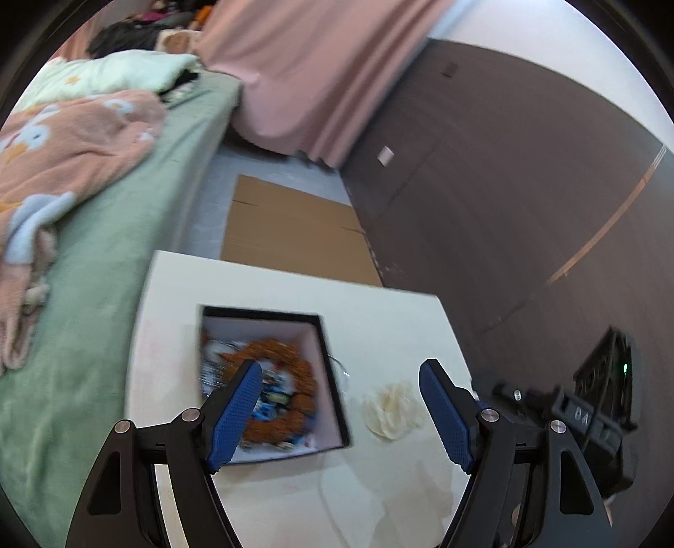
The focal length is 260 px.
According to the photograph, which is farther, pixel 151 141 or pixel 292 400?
pixel 151 141

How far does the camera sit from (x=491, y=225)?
2.240 feet

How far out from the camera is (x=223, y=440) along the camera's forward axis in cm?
6.8

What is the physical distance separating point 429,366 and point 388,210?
3.715 ft

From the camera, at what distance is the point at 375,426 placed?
9.59 inches

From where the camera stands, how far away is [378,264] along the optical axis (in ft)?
3.804

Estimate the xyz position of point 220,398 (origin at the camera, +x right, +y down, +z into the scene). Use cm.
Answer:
(-4.2, 3.8, 8.1)

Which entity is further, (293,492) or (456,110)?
(456,110)

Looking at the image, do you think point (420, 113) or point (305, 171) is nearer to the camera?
point (420, 113)

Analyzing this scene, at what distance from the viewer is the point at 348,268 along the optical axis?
3.541ft

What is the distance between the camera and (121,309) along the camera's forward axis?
7.21 inches

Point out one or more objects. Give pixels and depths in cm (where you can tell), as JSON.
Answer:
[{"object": "green-sheeted bed", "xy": [105, 261]}, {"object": "white rectangular table", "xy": [379, 308], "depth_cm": 35.4}, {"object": "orange beaded bracelet", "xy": [303, 380]}, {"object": "pink patterned blanket", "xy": [63, 152]}]

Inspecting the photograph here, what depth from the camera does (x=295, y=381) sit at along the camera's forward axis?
0.212 metres

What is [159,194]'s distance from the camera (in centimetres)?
28.7

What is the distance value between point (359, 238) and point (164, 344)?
1.136 meters

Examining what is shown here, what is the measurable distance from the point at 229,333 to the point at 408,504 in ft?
0.822

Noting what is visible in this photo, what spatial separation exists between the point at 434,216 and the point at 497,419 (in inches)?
37.11

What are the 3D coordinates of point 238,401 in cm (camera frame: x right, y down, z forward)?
(-3.7, 4.0, 8.5)
